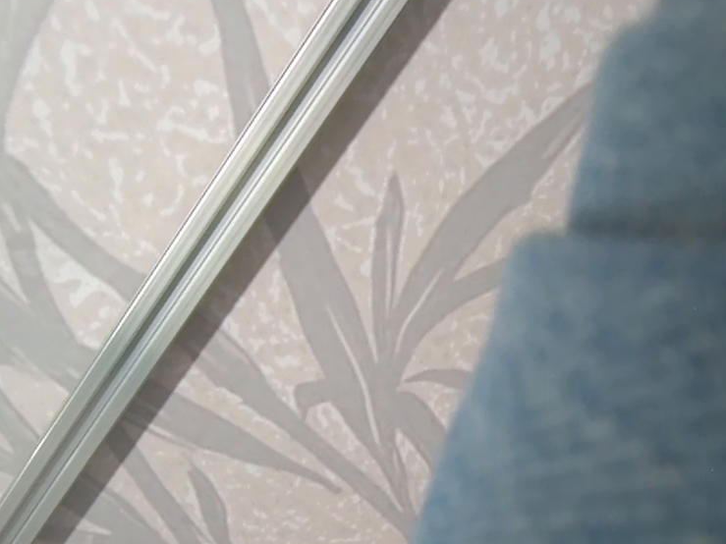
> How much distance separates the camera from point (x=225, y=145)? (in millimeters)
Approx. 440 mm.
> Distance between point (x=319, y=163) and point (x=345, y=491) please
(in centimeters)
Approx. 24.9 cm.
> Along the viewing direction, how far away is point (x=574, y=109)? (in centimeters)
Approx. 42.8 cm.
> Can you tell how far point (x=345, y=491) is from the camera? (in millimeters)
Approx. 542 mm.
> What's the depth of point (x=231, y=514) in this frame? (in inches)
Approx. 21.6 in.
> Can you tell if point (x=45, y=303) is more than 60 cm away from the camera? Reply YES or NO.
NO.
